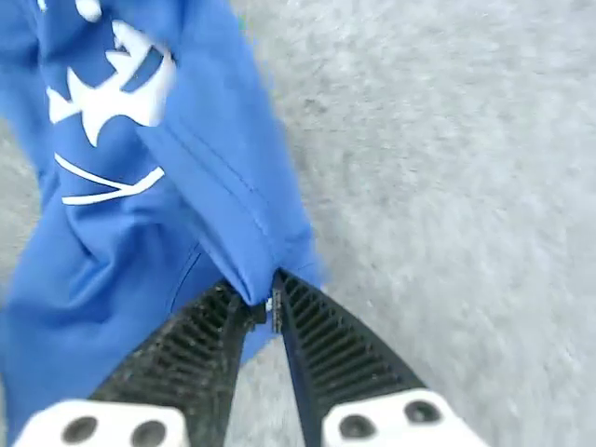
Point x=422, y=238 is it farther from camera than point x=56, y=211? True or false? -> true
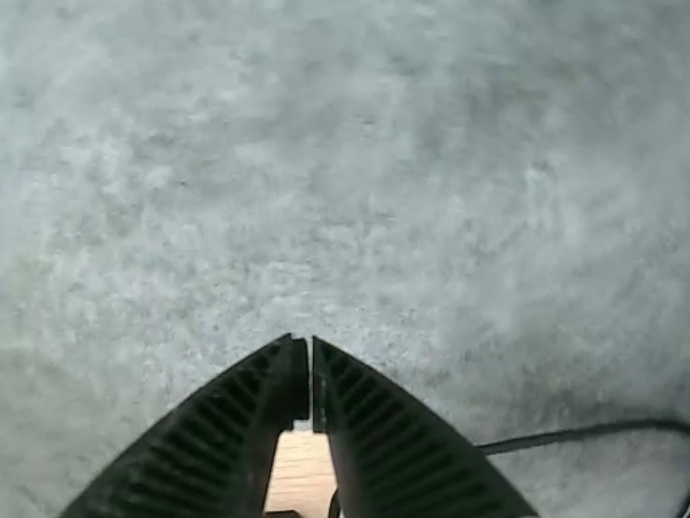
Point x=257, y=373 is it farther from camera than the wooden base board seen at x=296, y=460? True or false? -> false
